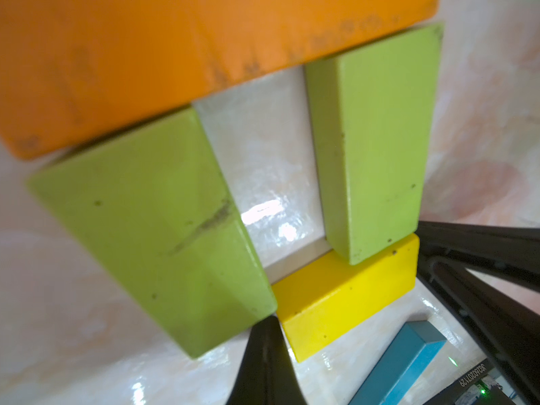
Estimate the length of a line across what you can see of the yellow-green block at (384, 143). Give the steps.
True size ≈ 5.8 cm
Endpoints: (372, 43), (397, 240)
Apparent size = √((397 - 372)² + (240 - 43)²) = 199 px
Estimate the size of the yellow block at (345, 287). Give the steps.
True size ≈ 5.7 cm
Endpoints: (282, 325), (418, 246)
Apparent size = √((418 - 282)² + (325 - 246)²) = 157 px
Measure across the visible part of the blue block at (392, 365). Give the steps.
True size ≈ 2.9 cm
Endpoints: (381, 357), (414, 382)
Apparent size = √((414 - 381)² + (382 - 357)²) = 41 px
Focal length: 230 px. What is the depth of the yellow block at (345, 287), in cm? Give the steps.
Depth = focal length × true size / apparent size = 230 × 5.7 / 157 = 8.4 cm
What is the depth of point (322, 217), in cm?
8.2
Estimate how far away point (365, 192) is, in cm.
6.4
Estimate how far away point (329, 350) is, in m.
0.125
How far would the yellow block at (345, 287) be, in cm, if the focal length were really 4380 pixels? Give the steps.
Depth = focal length × true size / apparent size = 4380 × 5.7 / 157 = 159.0 cm
